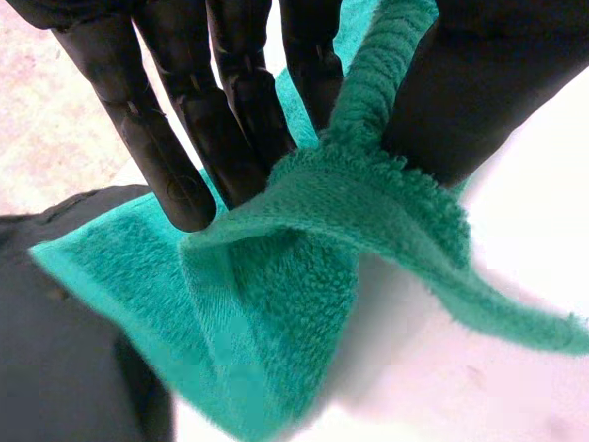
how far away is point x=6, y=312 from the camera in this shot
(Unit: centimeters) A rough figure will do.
Point x=6, y=312 sits about 17 cm away.
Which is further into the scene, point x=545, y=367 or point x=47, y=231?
That's point x=47, y=231.
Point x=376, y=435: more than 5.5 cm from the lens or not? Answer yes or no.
yes
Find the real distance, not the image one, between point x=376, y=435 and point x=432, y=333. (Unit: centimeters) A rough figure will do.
My estimate is 4 cm.
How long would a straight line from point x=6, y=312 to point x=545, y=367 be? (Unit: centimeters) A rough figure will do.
Around 20 cm, point to point.
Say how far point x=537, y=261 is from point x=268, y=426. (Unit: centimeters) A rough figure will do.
Estimated: 11 cm.
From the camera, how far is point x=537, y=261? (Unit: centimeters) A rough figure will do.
Close to 13 cm.
